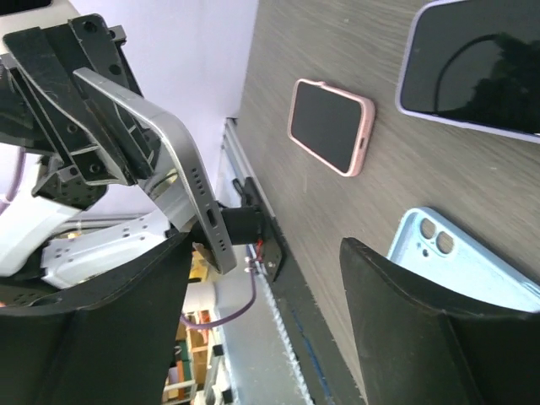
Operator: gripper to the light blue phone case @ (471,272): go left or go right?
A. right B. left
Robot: A
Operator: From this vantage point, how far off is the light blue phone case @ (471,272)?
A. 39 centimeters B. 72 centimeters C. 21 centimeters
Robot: C
